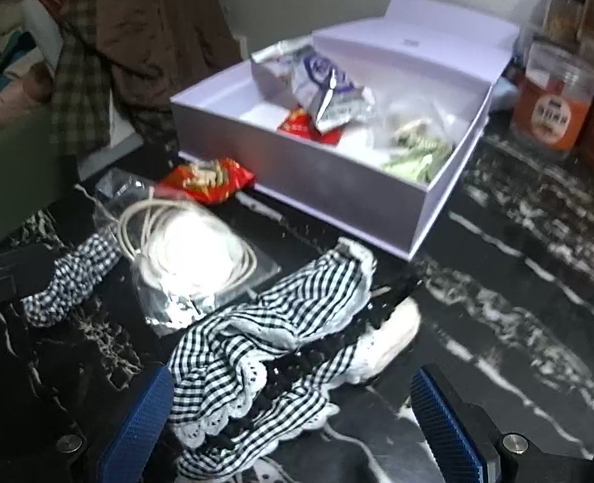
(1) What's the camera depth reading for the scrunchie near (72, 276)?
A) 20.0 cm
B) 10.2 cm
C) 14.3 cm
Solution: A
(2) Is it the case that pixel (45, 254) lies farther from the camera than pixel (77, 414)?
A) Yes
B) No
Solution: B
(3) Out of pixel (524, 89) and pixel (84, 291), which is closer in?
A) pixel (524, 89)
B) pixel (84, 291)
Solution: B
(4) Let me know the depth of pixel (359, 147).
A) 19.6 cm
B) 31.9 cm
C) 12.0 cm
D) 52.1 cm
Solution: B
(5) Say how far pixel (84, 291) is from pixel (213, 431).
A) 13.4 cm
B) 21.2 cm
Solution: A
